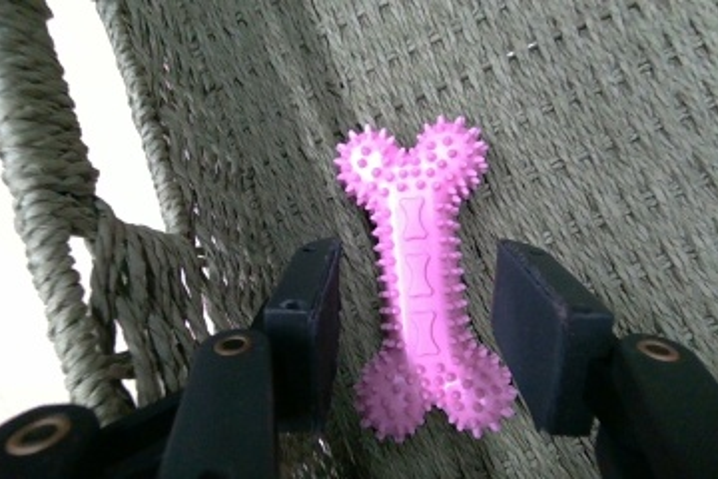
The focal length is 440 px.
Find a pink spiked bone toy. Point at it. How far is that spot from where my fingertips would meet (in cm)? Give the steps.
Where the fingertips would meet: at (408, 264), depth ≈ 11.2 cm
Pink spiked bone toy: at (431, 368), depth ≈ 14.8 cm
Ahead = object depth − fingertip depth = 14.8 − 11.2 = 3.6 cm
Right of the fingertips ≈ 1.1 cm
Down from the fingertips ≈ 3.8 cm
Total distance = √(ahead² + right² + down²) = √(3.6² + 1.1² + 3.8²) = 5.3 cm
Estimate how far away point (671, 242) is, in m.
0.17
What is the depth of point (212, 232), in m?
0.14
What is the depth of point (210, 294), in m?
0.12
